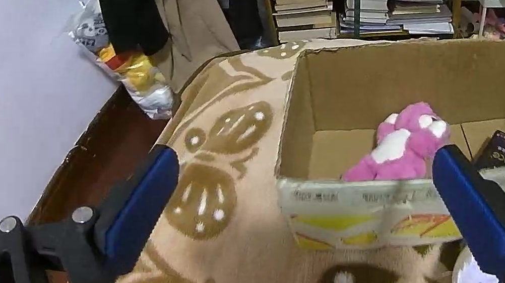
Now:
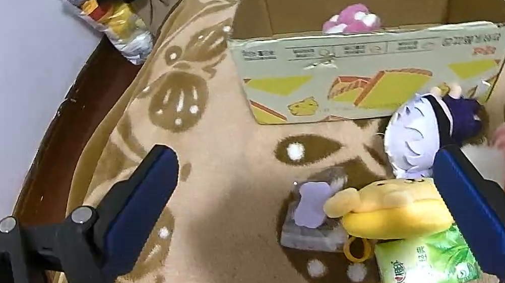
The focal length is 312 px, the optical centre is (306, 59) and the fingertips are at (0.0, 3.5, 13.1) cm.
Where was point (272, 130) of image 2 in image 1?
[317, 257]
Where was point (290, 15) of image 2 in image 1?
[339, 114]
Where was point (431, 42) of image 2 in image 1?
out of view
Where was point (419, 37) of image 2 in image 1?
out of view
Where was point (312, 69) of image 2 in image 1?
[380, 210]
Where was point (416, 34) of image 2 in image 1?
out of view
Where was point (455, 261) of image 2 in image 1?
out of view
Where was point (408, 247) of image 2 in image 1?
out of view
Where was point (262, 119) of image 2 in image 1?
[307, 246]
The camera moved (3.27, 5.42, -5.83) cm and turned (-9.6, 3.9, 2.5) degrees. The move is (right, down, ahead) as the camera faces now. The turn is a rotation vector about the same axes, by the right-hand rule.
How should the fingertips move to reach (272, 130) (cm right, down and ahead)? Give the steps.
In image 1: (317, 257)
Lens distortion: too large to triangulate
Depth by eye ~ 30.5 cm
Right of the camera ~ -3.4 cm
Down from the camera ~ 7.2 cm
From the fingertips = (right, down, depth) - fingertips = (-3.4, 7.2, 30.5) - (0.0, 3.5, 13.1) = (-3.4, 3.7, 17.4) cm
Would the fingertips close on that exact spot? no
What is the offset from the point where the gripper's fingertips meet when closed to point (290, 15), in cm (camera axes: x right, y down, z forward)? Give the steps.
In image 1: (339, 114)
Lens distortion: small
With the camera's turn undone = (339, 114) rotated by (9.6, -3.9, -2.5) degrees = (318, 60)
Parallax in y = 60 - 15 = 45 px
Pixels from centre = 60 - 59 = 1 px
Depth = (focal length * move down - pixels from centre * move ahead) / parallax = (312 * 5.42 - 1 * (-5.83)) / 45 = (1691.04 - (-5.83)) / 45 = 1696.87 / 45 = 37.7 cm
Right of the camera = (x - centre x) * depth / focal length = (290 - 306) * 37.7 / 312 = -1.9 cm
Down from the camera = (y - centre y) * depth / focal length = (15 - 59) * 37.7 / 312 = -5.3 cm
From the fingertips = (right, down, depth) - fingertips = (-1.9, -5.3, 37.7) - (0.0, 3.5, 13.1) = (-1.9, -8.8, 24.6) cm
Would the fingertips close on that exact spot? no
